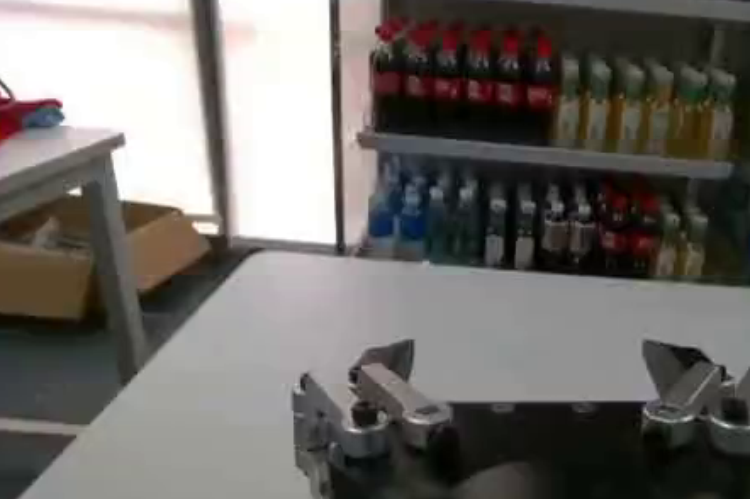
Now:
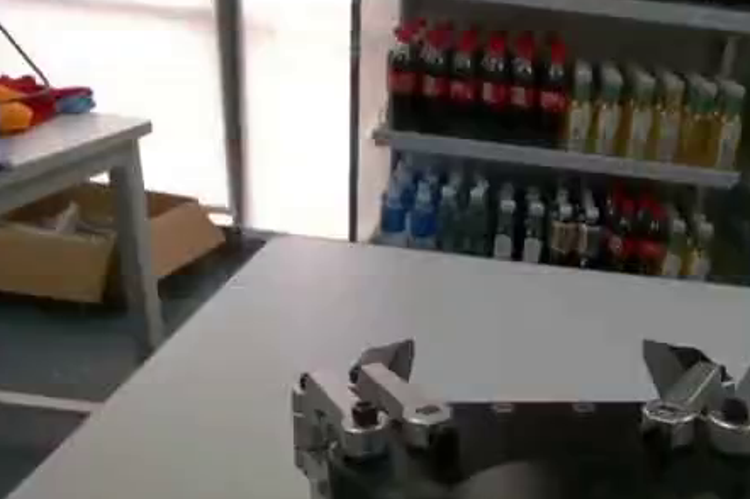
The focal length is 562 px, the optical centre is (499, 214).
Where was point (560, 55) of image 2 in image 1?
[547, 49]
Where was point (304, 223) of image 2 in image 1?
[291, 229]
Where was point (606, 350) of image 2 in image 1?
[608, 366]
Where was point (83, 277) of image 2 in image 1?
[65, 293]
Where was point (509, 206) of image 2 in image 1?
[500, 205]
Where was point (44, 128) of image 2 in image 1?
[9, 144]
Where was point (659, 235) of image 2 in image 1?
[652, 229]
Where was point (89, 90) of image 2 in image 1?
[56, 102]
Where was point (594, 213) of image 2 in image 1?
[587, 209]
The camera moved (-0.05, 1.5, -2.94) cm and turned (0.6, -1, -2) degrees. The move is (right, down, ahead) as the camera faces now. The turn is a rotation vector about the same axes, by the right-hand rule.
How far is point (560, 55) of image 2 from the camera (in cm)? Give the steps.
Match in image 1: (547, 49)
Lens distortion: small
Corrected for the turn = (547, 49) rotated by (-0.6, 1, 2) degrees = (562, 57)
Disparity in x = 562 - 560 = 2 px, too small to triangulate
Depth by eye ~ 133.5 cm
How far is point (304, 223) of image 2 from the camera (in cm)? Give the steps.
Match in image 1: (291, 229)
Lens distortion: small
Corrected for the turn = (291, 229) rotated by (-0.6, 1, 2) degrees = (302, 228)
Disparity in y = 228 - 223 = 5 px, too small to triangulate
Depth by eye ~ 215.7 cm
